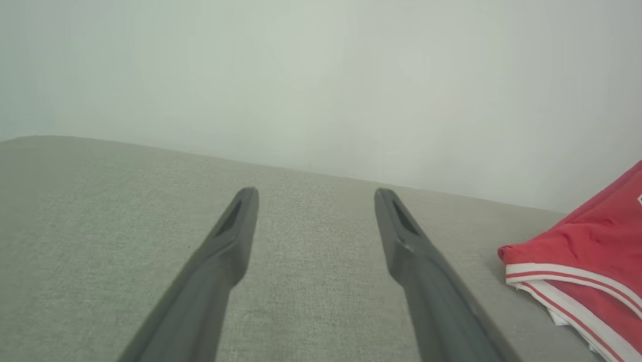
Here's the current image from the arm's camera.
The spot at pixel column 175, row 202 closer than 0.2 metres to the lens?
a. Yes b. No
b
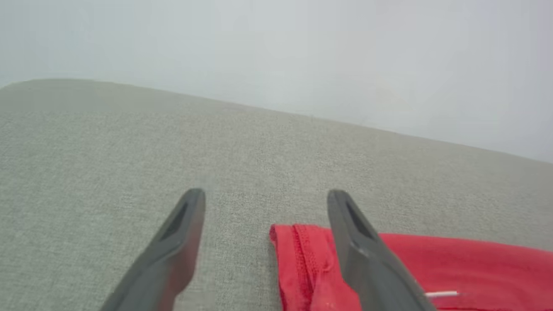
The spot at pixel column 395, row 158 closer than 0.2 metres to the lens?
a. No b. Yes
a
